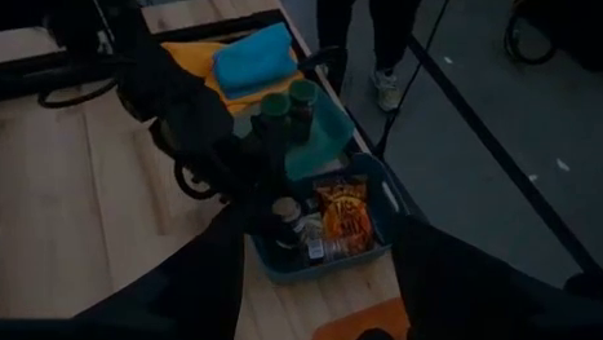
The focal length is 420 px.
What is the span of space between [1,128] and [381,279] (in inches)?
25.21

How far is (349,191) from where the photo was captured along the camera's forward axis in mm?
603

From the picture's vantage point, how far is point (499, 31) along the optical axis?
2.311 meters

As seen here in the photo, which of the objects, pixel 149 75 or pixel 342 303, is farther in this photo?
pixel 342 303

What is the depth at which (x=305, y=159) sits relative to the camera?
0.638 metres

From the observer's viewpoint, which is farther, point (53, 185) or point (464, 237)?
point (464, 237)

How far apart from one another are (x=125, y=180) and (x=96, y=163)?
5.9 cm

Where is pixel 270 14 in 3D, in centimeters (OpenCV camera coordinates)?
(-6.6, -32.4, 87.0)

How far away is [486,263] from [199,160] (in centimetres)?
39.0

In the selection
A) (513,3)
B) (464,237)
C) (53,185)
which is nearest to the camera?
(53,185)

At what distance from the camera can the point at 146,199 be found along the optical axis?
61.6 centimetres

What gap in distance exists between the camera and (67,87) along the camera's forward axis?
717 mm

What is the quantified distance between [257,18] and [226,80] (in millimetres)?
227

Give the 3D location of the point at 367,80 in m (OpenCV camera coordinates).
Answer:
(0.310, -0.424, 2.006)

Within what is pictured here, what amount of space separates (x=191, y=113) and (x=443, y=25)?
2211 millimetres

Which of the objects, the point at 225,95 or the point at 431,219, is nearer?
the point at 225,95

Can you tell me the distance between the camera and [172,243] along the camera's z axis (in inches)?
22.98

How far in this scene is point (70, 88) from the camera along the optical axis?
2.354 feet

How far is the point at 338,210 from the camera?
0.590 metres

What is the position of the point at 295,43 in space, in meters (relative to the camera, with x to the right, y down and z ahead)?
(-0.013, -0.245, 0.809)

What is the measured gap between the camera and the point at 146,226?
59.3 centimetres

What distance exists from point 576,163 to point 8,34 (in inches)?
81.56

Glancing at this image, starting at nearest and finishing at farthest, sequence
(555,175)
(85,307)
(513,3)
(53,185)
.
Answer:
1. (85,307)
2. (53,185)
3. (555,175)
4. (513,3)
